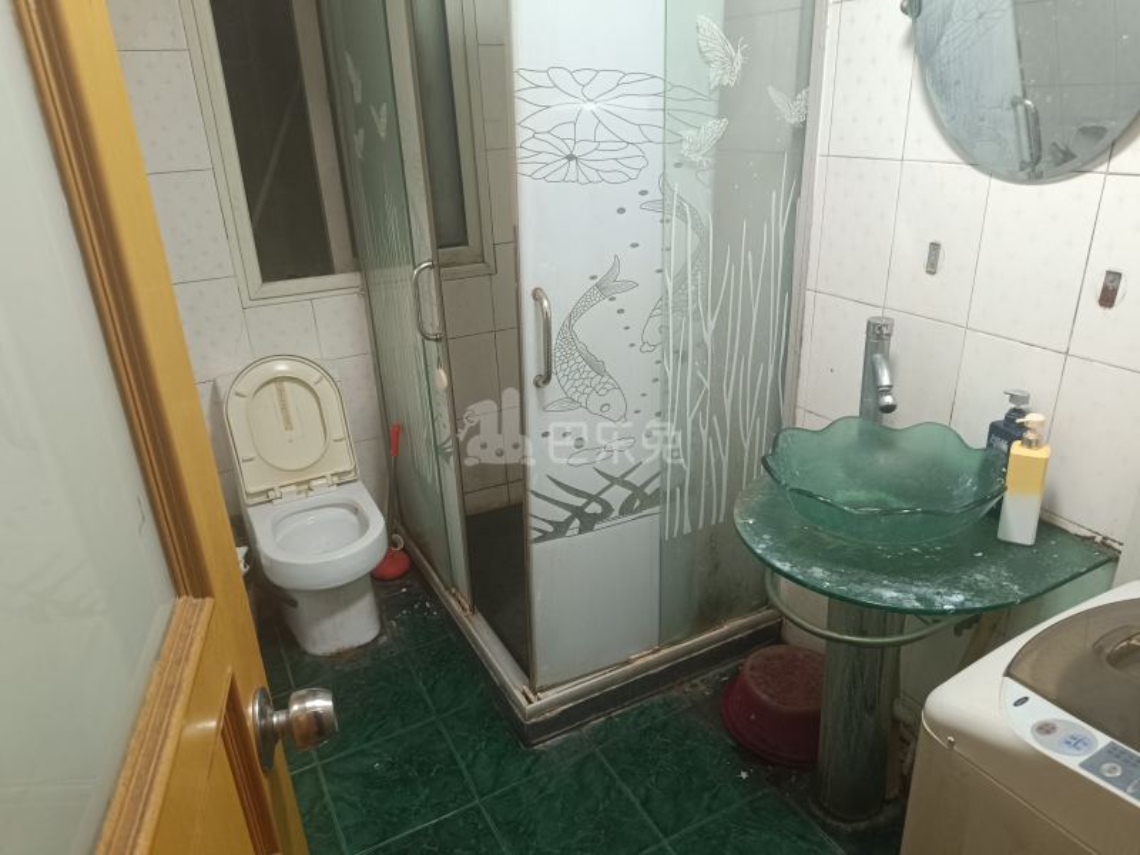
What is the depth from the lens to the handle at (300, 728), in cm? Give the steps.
Edge pixels: (253, 728), (338, 728)
Actual size parallel to the image plane ≈ 7.3 cm
Apparent size = 338 - 253 = 85 px
Focal length ≈ 790 px
Distance from the camera = focal length * actual size / apparent size = 790 * 7.3 / 85 = 67.8 cm
